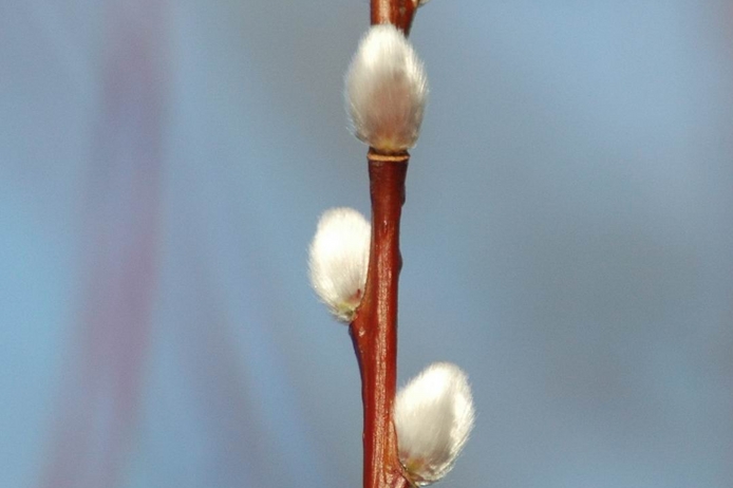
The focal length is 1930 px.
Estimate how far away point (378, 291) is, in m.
0.183
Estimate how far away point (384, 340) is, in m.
0.183
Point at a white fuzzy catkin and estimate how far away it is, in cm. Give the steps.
Position in the image: (387, 90)
Edge pixels: (382, 24), (390, 153)
Apparent span = √((390 − 382)² + (153 − 24)²) = 129 px
Real span ≈ 1.2 cm
Distance from the camera = focal length × real span / apparent span = 1930 × 1.2 / 129 = 18.0 cm
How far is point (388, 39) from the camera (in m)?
0.180
